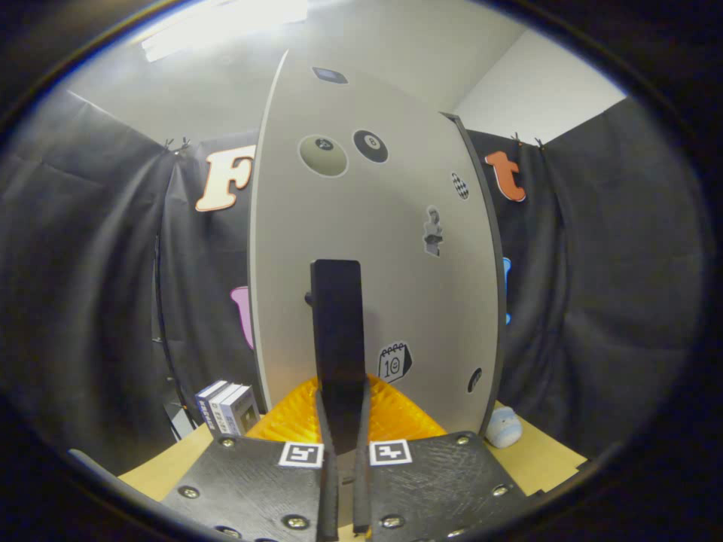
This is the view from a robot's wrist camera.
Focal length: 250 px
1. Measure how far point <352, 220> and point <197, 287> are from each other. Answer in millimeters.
777 millimetres
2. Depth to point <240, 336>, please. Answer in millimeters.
720 millimetres
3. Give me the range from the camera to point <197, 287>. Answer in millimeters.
716 millimetres
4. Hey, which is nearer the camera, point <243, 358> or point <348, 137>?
point <348, 137>
